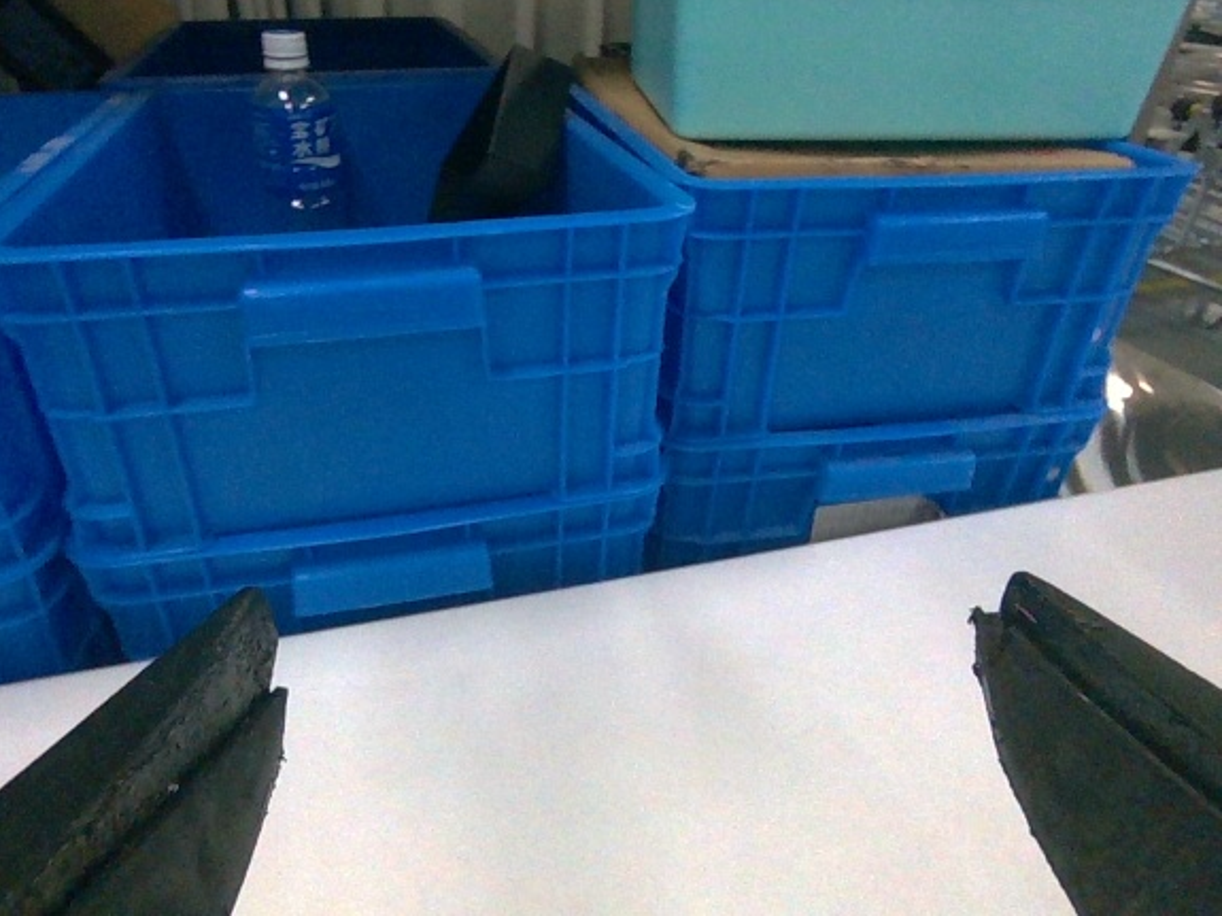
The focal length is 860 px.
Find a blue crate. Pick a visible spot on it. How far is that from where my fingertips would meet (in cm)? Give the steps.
Where the fingertips would meet: at (637, 621), depth ~ 10.0 cm
Blue crate: at (260, 383), depth ~ 39.4 cm
Forward = object depth - fingertip depth = 39.4 - 10.0 = 29.4 cm
Right of the fingertips ~ -14.8 cm
Down from the fingertips ~ -4.3 cm
Straight-line distance = sqrt(forward**2 + right**2 + down**2) = sqrt(29.4**2 + (-14.8)**2 + (-4.3)**2) = 33.2 cm
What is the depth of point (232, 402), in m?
0.393
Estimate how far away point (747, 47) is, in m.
0.498
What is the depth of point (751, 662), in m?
0.439
